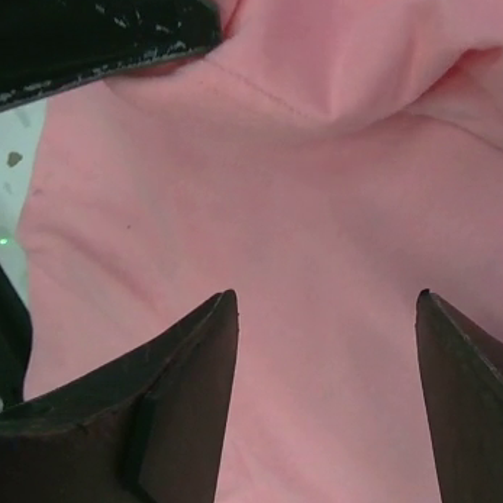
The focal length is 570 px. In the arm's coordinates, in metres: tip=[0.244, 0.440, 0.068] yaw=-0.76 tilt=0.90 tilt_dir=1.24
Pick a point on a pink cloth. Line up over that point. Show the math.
Pink cloth: at (497, 96)
Going straight down, the gripper lands at: (400, 279)
Offset right in the image ≈ 0.033 m
Offset up in the image ≈ 0.059 m
Image right, in the arm's axes = (cos(yaw), sin(yaw)) = (cos(-0.76), sin(-0.76)) = (0.725, -0.689)
Image up, in the arm's axes = (-sin(yaw), cos(yaw)) = (0.689, 0.725)
Move = offset right × image right + offset up × image up = 0.033 × (0.725, -0.689) + 0.059 × (0.689, 0.725) = (0.065, 0.020) m
New position = tip + move = (0.244, 0.440) + (0.065, 0.020) = (0.309, 0.460) m
Length of the move = √(0.065² + 0.020²) = 0.068 m
Lined up before moving (within 0.02 m)? 0.068 ≥ 0.02, so no
